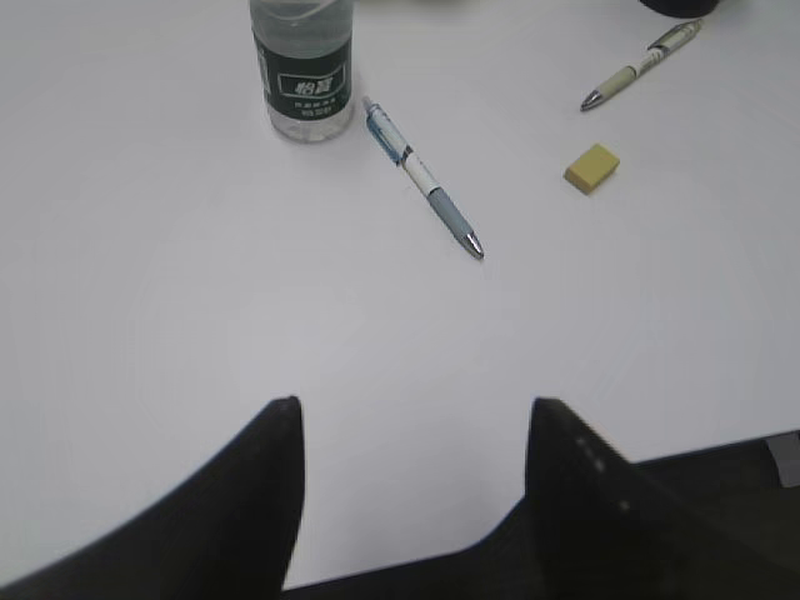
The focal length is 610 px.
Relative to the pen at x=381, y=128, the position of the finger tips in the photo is lower.
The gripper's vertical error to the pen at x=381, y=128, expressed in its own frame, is 20 mm up.
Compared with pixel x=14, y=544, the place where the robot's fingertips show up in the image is higher.
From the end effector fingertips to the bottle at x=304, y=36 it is 278 mm.
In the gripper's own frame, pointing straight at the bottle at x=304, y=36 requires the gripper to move up.
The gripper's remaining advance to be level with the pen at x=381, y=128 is 335 mm.
